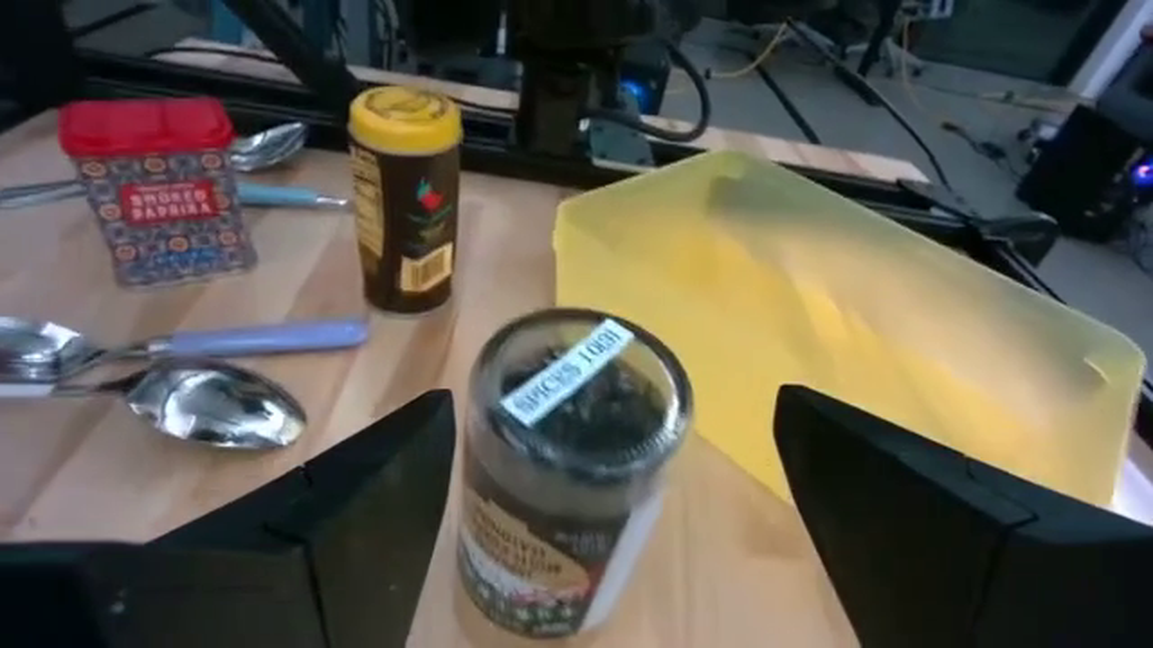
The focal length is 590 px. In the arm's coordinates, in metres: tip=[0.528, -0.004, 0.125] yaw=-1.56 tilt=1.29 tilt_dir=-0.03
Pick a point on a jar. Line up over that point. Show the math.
Jar: at (577, 449)
Where the gripper would land: below the image
Gap right in the image ≈ -0.007 m
Gap up in the image ≈ 0.012 m
Image right, in the arm's axes = (cos(yaw), sin(yaw)) = (cos(-1.56), sin(-1.56)) = (0.011, -1.000)
Image up, in the arm's axes = (-sin(yaw), cos(yaw)) = (1.000, 0.011)
Move = gap right * image right + gap up * image up = -0.007 * (0.011, -1.000) + 0.012 * (1.000, 0.011) = (0.012, 0.007) m
New position = tip + move = (0.528, -0.004) + (0.012, 0.007) = (0.540, 0.003) m
Length of the move = sqrt(0.012^2 + 0.007^2) = 0.014 m
Already lined up (within 0.02 m)? 0.014 < 0.02, so yes
